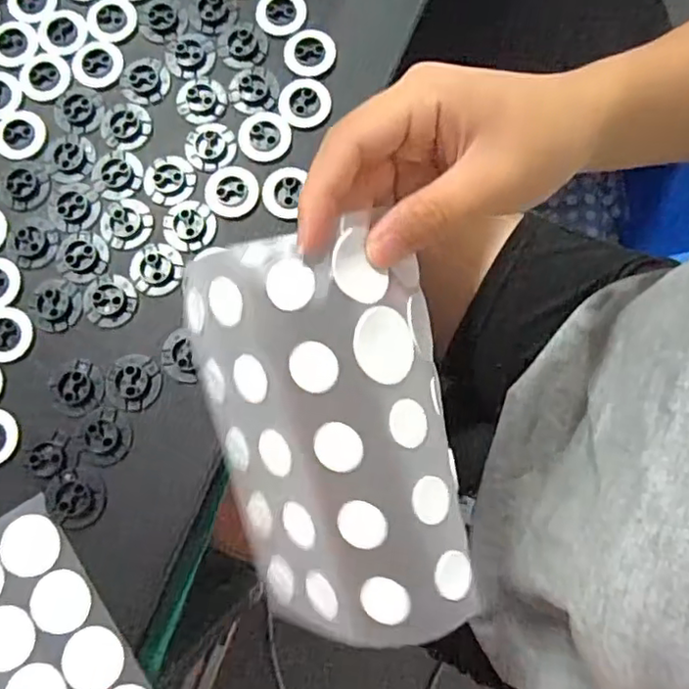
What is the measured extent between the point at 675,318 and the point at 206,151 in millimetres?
252

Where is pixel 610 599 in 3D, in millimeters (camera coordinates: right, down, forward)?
(105, 101, 249)

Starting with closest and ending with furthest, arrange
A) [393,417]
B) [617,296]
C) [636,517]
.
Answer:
[393,417] → [636,517] → [617,296]

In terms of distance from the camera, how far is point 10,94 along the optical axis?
1.148 feet

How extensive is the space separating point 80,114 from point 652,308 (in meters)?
0.32

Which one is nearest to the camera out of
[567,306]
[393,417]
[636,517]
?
[393,417]

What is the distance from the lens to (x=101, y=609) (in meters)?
0.30

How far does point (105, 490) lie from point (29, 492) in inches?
1.44

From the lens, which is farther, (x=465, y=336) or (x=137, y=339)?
(x=465, y=336)

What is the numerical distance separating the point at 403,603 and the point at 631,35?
98.8 cm

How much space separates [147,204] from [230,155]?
0.171 ft

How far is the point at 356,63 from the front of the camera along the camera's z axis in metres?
0.35

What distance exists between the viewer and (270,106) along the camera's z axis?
348 millimetres

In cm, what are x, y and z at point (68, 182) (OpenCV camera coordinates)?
(-15.0, -8.8, 34.0)

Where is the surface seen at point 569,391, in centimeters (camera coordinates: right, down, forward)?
(15.2, 3.2, 42.4)

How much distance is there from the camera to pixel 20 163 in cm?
34.2

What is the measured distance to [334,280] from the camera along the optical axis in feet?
0.73

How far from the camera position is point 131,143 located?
34.4 cm

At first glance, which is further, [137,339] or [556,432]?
[556,432]

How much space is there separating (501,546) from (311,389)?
0.26 m

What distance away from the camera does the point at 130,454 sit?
312 mm

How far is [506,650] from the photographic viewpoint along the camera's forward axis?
41.7 cm

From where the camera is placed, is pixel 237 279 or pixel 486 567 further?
pixel 486 567
